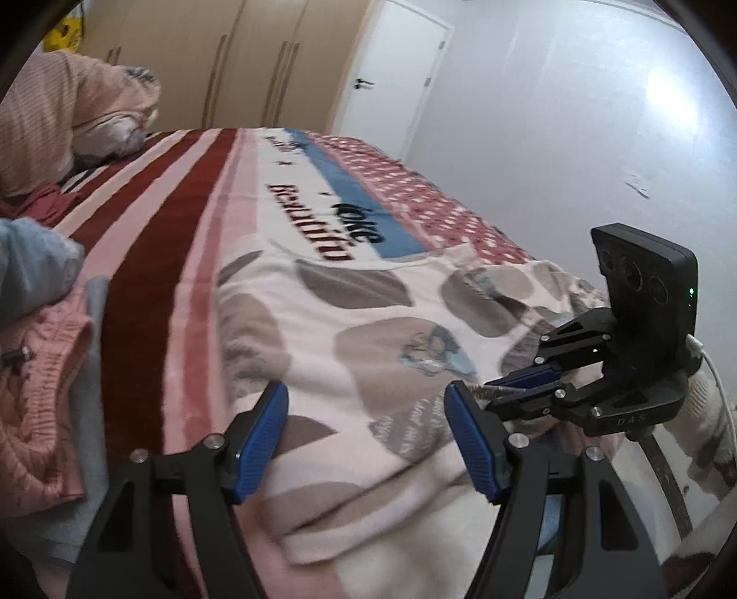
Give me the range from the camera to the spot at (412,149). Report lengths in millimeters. The spot at (412,149) appears at a camera distance of 2618 millimeters.
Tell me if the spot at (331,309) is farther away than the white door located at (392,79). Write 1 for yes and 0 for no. 0
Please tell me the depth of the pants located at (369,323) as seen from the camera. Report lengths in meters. The distance from the camera to the pants located at (369,323) is 0.207 meters.
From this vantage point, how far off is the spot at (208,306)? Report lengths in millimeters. The camera sees the spot at (208,306) at a depth of 195 millimeters.
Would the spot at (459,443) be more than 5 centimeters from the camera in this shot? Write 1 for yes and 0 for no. 1
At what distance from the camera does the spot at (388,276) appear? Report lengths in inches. Looking through the camera, the spot at (388,276) is about 10.3 inches away.
